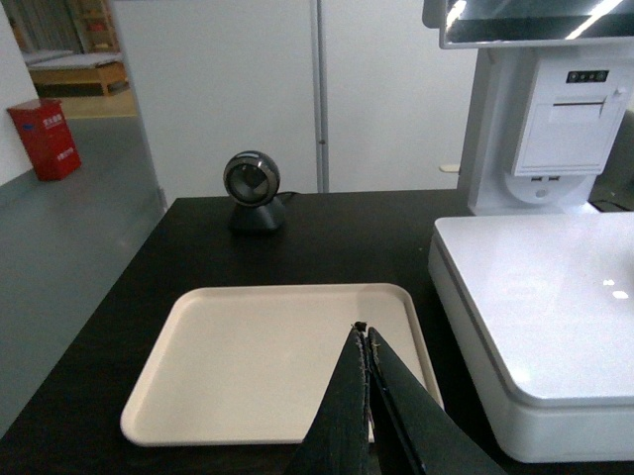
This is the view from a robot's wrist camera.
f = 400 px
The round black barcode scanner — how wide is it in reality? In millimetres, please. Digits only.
79
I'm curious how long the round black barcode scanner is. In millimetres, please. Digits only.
135
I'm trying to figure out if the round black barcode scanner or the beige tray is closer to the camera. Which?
beige tray
